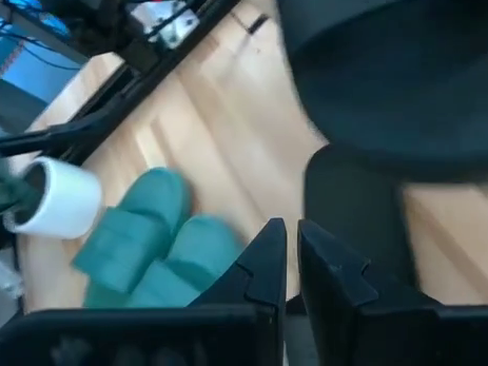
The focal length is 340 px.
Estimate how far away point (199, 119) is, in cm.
42.5
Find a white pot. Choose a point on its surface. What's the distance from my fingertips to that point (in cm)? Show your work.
Where the fingertips would meet: pixel (298, 235), depth ≈ 10.9 cm
White pot: pixel (62, 217), depth ≈ 43.4 cm
Forward = object depth − fingertip depth = 43.4 − 10.9 = 32.5 cm
Right of the fingertips ≈ -26.9 cm
Down from the fingertips ≈ 3.3 cm
Distance = √(forward² + right² + down²) = √(32.5² + (-26.9)² + 3.3²) = 42.3 cm
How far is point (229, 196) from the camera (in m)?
0.367
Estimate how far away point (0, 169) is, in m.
0.382
